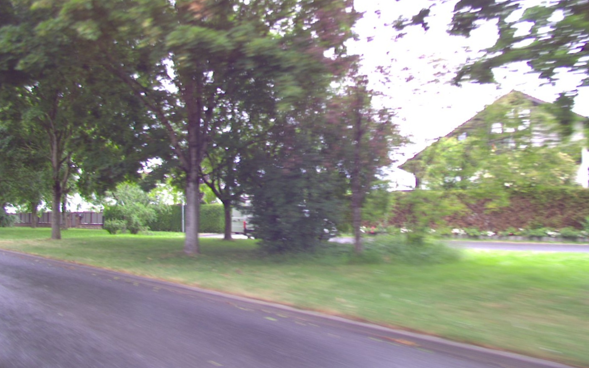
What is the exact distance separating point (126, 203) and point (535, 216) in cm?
2687

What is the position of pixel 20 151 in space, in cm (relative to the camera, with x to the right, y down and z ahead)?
(-1474, -167, 2273)

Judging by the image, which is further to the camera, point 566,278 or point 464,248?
point 464,248

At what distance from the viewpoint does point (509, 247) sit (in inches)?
888

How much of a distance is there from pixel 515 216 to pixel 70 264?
22.7 metres

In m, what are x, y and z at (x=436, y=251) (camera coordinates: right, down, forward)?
(4.00, 1.86, 11.75)

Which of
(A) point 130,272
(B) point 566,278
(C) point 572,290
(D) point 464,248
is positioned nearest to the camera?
(C) point 572,290

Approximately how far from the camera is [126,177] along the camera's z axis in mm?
13762

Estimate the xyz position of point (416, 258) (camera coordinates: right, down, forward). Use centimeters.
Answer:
(306, 183, 1046)

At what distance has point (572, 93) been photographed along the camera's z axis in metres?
8.59

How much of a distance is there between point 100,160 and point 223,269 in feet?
31.4

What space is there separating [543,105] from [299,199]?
20.4 ft

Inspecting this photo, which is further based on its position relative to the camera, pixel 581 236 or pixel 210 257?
pixel 581 236

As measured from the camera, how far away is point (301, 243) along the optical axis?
11392 millimetres

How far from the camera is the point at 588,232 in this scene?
21.7 metres

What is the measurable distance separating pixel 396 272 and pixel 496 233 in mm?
17798

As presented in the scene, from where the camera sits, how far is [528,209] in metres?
23.6

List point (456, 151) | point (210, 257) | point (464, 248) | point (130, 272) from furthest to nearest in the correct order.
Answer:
point (210, 257), point (456, 151), point (464, 248), point (130, 272)

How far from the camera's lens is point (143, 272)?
33.2 ft

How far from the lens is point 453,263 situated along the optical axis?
11.0 metres

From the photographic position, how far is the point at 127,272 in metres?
9.92

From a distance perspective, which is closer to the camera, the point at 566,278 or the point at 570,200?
the point at 566,278

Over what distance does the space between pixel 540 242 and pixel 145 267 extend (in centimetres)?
2087
